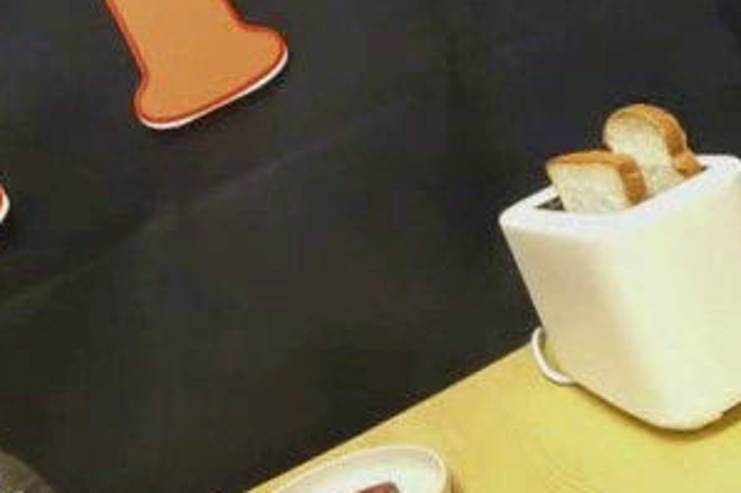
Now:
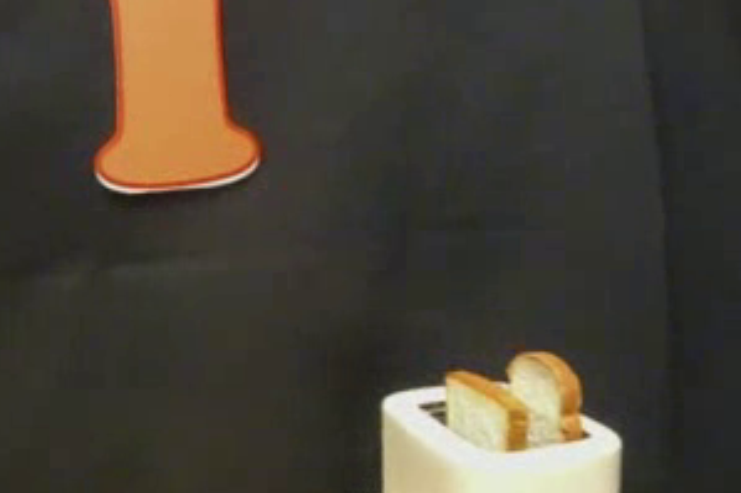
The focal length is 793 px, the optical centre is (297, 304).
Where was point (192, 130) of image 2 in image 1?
[212, 45]
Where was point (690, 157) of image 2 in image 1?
out of view
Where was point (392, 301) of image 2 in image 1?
[475, 131]
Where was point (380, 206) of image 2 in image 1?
[424, 58]
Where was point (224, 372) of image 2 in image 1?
[346, 266]
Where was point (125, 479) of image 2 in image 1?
[294, 402]
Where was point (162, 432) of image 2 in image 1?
[311, 343]
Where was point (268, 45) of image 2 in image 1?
out of view
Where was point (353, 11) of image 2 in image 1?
out of view
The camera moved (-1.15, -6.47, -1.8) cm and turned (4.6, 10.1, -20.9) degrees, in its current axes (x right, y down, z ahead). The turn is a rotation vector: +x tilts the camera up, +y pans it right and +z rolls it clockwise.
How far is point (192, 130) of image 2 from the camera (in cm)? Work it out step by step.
Same point in image 1: (212, 45)
Lens distortion: too large to triangulate
Depth ≈ 76.3 cm
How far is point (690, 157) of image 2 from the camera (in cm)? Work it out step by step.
Same point in image 1: out of view, so can't triangulate
Depth ≈ 81.8 cm
